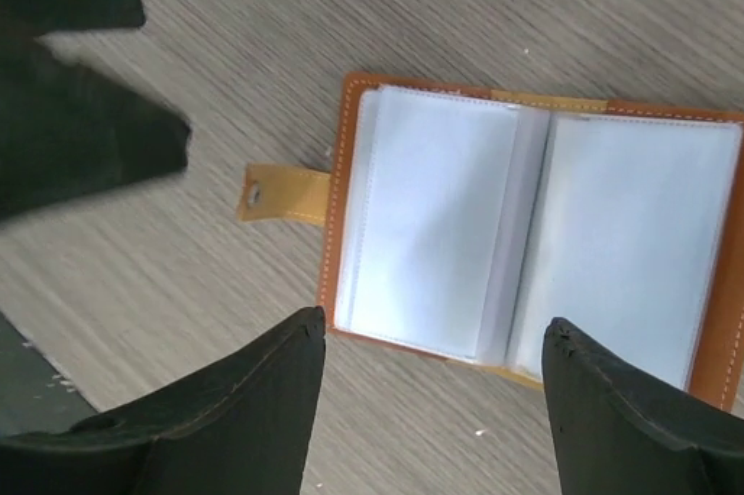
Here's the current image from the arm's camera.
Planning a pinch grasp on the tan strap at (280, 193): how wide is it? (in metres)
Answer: 0.021m.
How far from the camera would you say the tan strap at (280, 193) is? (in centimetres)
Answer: 22.0cm.
